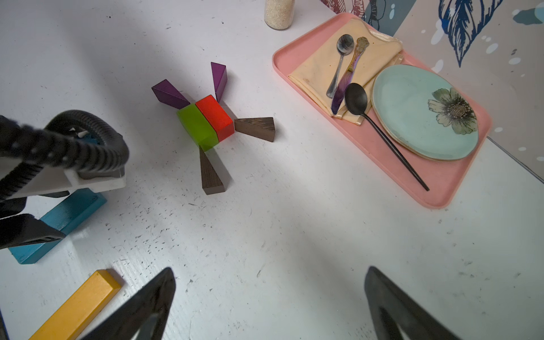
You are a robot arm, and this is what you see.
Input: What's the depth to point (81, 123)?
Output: approximately 4.9 inches
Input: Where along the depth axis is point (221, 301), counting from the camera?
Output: approximately 8.8 inches
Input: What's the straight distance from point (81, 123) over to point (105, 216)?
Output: approximately 6.7 inches
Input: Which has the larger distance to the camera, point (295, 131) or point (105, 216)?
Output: point (295, 131)
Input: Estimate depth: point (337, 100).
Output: approximately 13.7 inches
